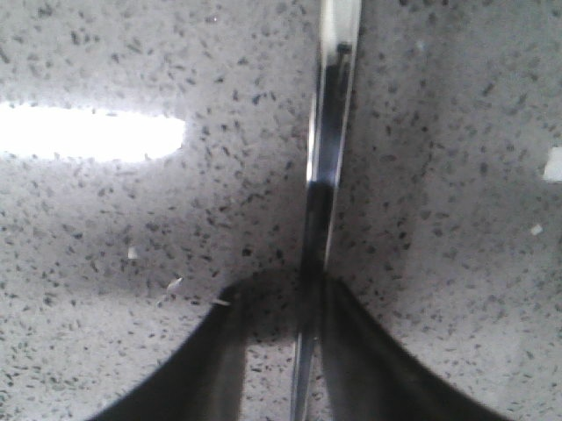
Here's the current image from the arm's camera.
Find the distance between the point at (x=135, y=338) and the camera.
approximately 0.126 m

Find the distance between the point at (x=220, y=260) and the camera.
approximately 0.120 m

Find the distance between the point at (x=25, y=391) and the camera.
approximately 0.130 m

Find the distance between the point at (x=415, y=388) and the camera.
approximately 0.067 m

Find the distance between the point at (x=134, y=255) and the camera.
approximately 0.117 m

